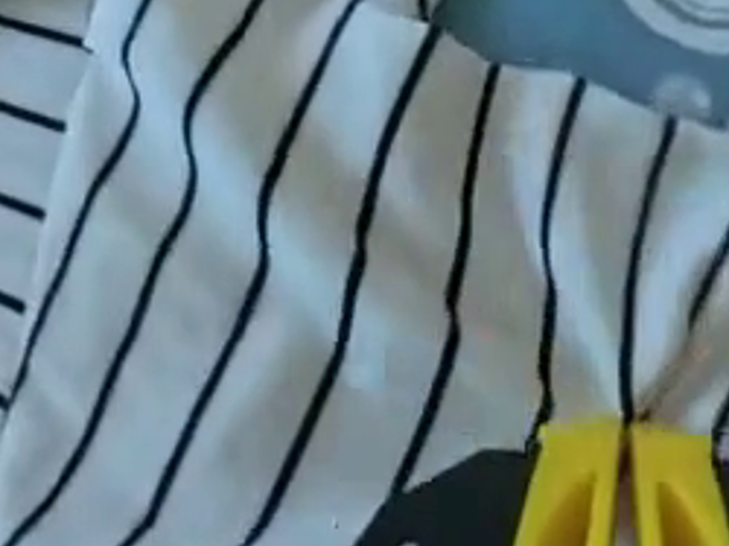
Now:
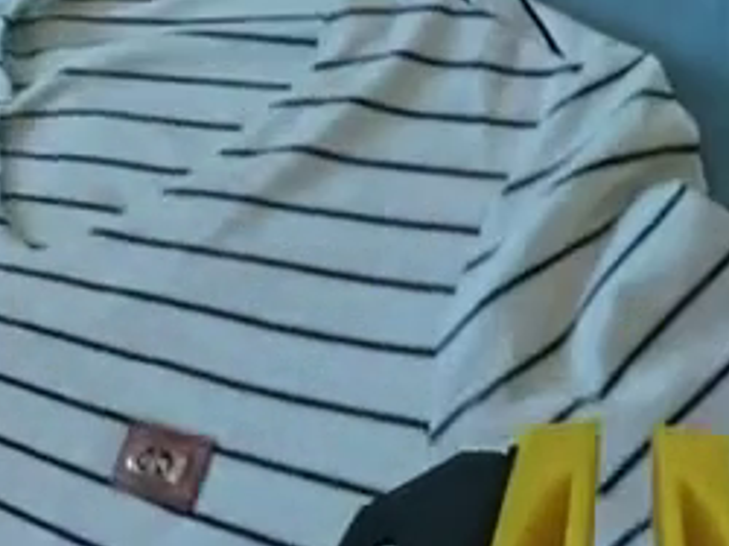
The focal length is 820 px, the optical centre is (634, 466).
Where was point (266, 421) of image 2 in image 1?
out of view
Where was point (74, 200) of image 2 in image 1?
out of view
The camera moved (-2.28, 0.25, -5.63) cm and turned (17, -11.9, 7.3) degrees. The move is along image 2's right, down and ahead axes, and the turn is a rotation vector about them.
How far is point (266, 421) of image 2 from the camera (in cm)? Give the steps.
In image 1: out of view, so can't triangulate
Depth by eye ≈ 36.0 cm
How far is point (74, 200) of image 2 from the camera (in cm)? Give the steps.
In image 1: out of view, so can't triangulate
Depth by eye ≈ 41.5 cm
